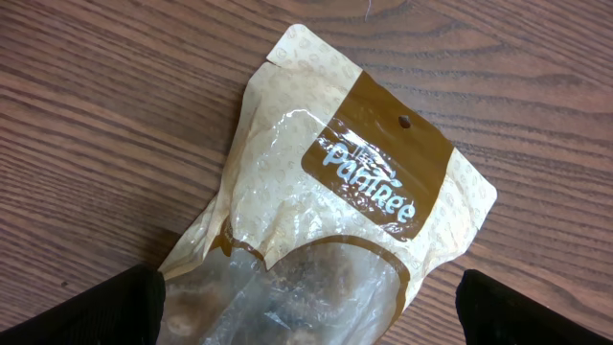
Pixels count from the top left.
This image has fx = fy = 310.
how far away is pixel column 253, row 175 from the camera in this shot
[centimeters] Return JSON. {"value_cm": 14.5}
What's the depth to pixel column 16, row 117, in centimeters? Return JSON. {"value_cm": 16.4}
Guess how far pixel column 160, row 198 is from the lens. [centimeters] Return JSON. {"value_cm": 17.1}
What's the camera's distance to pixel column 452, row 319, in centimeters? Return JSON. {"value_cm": 18.7}
